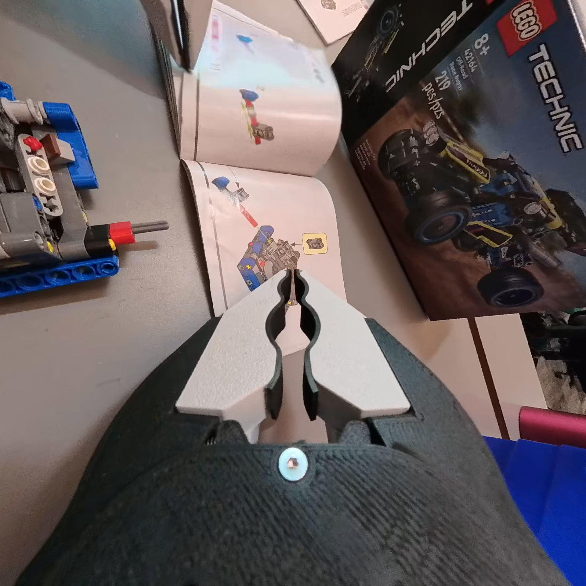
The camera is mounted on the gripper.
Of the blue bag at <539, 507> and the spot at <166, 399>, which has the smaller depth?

The spot at <166, 399>.

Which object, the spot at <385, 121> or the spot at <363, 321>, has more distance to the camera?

The spot at <385, 121>.

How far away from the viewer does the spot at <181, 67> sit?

0.141 m.

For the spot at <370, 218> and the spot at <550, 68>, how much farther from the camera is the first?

0.106 m.

